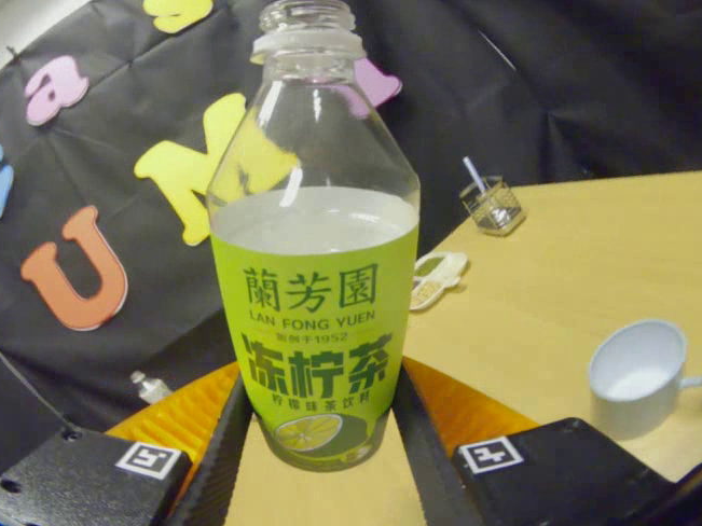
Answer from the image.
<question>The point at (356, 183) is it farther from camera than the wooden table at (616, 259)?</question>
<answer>no</answer>
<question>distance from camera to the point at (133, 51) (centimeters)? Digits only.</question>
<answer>62.8</answer>
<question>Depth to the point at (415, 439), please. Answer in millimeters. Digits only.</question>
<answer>96</answer>
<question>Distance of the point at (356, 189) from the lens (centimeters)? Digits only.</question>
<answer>8.3</answer>
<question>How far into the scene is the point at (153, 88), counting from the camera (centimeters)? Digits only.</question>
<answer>66.6</answer>
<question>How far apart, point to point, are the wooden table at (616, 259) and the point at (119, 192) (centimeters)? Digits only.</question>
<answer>97.7</answer>
